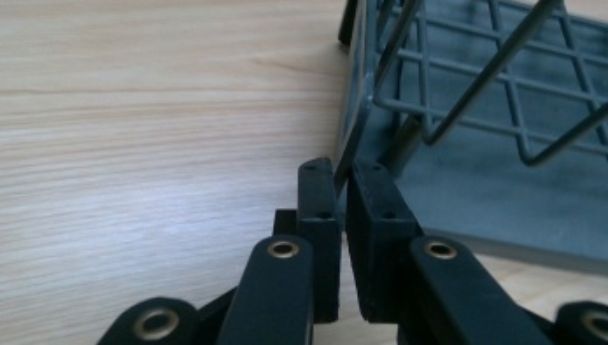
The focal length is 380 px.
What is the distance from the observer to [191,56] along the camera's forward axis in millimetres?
158

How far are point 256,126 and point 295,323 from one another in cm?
10.3

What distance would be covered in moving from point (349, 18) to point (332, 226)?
0.398 ft

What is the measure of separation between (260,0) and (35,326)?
15.8 centimetres

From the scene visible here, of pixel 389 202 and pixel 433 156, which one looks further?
pixel 433 156

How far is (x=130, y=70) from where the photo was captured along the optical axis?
0.492ft

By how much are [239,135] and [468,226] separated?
8.7 cm

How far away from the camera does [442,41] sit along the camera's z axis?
167 millimetres

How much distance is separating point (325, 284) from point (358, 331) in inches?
1.96

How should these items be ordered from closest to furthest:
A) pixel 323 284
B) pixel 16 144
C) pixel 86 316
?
1. pixel 323 284
2. pixel 86 316
3. pixel 16 144

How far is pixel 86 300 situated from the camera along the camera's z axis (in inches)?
4.29

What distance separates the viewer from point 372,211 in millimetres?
78

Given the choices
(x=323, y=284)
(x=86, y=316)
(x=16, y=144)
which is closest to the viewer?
(x=323, y=284)

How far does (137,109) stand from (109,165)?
0.082 feet

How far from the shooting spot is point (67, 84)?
142mm

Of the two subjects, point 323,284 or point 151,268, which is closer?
point 323,284

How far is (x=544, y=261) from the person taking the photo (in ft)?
0.43

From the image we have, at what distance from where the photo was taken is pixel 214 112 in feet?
0.48

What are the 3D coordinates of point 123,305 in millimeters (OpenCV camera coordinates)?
(-52, 39, 110)

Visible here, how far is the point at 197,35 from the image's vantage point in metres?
0.17

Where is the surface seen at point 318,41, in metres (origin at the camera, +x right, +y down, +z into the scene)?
(0.006, -0.061, 0.176)

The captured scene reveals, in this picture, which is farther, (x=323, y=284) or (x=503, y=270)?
(x=503, y=270)

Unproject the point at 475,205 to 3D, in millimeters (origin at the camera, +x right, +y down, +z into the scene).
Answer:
(60, 12, 134)
